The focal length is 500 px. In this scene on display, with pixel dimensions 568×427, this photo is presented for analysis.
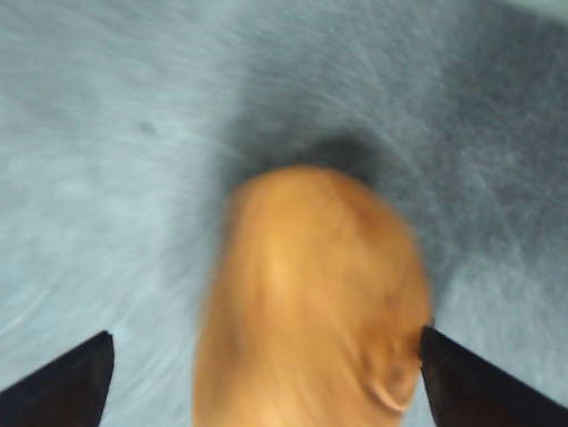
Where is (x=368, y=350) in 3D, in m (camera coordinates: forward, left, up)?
(0.109, -0.018, -0.029)

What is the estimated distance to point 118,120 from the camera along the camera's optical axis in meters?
0.157

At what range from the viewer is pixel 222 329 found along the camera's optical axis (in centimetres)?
11.8

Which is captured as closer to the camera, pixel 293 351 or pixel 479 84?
pixel 293 351

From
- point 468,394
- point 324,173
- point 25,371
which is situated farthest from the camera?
point 25,371

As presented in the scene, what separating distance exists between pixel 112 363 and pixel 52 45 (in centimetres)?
9.9

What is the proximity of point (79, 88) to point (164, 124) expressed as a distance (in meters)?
0.029

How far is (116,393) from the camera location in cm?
17.2

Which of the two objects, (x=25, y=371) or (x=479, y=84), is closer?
(x=479, y=84)

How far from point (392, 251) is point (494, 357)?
2.59 inches

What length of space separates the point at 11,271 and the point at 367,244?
124mm

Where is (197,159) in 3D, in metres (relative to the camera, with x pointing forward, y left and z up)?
(0.156, 0.027, 0.017)

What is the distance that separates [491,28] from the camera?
0.142 metres

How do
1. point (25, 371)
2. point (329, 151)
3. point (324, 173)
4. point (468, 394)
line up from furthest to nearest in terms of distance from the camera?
point (25, 371), point (329, 151), point (324, 173), point (468, 394)

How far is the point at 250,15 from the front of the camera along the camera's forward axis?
148 mm

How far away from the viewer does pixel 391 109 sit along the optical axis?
0.148 meters

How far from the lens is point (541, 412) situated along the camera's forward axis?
8.4cm

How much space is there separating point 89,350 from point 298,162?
0.079m

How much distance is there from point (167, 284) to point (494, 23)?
123 millimetres

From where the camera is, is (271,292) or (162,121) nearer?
(271,292)

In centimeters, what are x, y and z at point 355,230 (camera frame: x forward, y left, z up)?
(11.5, -1.6, -0.4)

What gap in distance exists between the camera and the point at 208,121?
0.505 feet

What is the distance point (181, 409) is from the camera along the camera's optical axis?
17.1 centimetres
